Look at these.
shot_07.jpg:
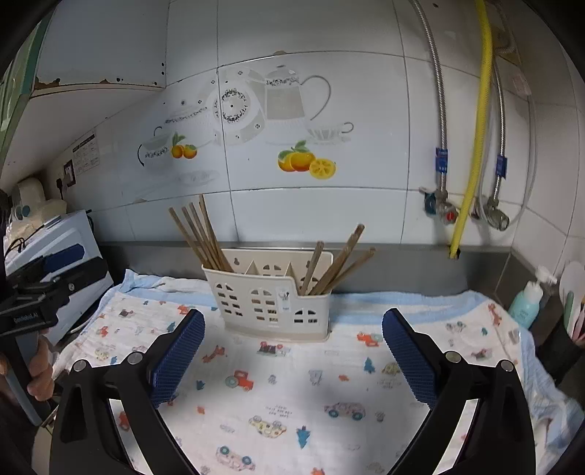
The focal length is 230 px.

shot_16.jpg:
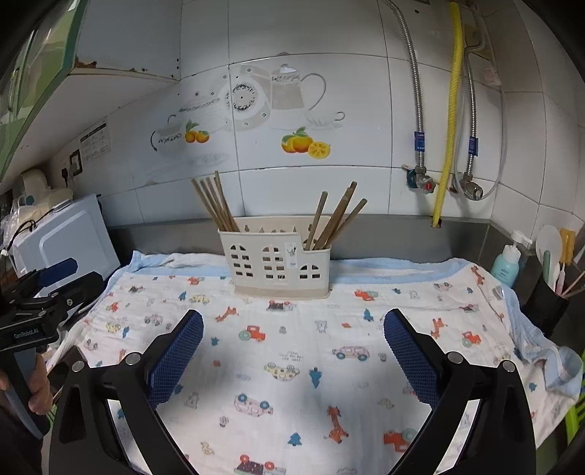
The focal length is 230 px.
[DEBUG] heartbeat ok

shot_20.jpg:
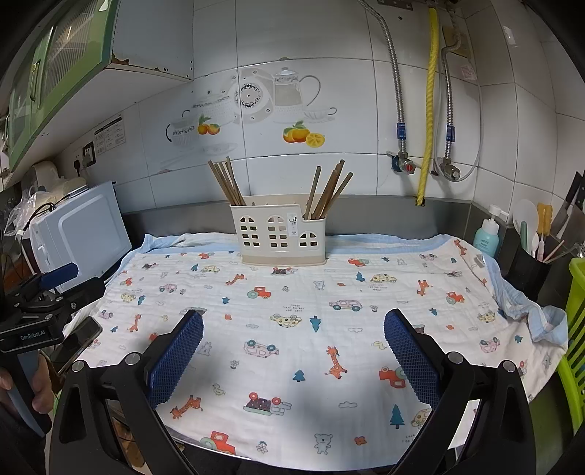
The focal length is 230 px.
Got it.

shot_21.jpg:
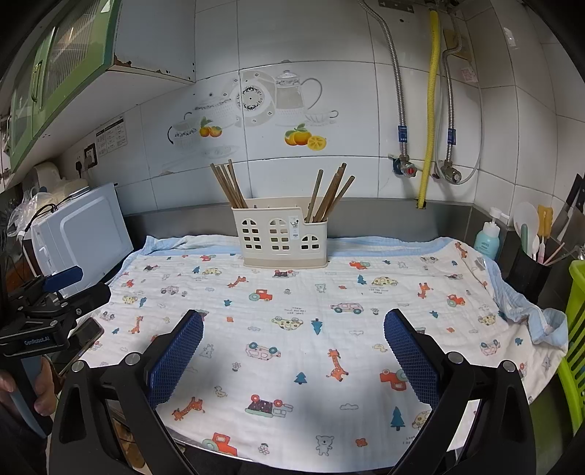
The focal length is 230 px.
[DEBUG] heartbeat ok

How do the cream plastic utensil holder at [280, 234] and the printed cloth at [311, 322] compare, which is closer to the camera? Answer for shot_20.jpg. That would be the printed cloth.
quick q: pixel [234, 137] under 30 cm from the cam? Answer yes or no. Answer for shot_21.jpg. no
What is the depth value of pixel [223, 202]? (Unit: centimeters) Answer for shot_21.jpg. The camera is 59.9 cm from pixel [223, 202].
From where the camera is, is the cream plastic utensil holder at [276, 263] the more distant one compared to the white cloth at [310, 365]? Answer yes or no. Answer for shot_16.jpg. yes
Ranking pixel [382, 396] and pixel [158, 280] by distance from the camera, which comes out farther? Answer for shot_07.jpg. Looks like pixel [158, 280].
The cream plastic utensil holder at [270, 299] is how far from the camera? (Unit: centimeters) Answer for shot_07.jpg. I'd say 32.1 cm.
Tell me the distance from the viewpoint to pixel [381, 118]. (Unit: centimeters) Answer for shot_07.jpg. 30.7 cm or so.
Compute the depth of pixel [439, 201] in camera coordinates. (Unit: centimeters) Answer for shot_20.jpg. Maybe 50.5 cm.
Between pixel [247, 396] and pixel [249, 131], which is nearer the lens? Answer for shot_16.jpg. It looks like pixel [247, 396] is nearer.
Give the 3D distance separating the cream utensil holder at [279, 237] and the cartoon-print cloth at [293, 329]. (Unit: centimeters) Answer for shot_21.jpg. I'd say 19.4 cm.
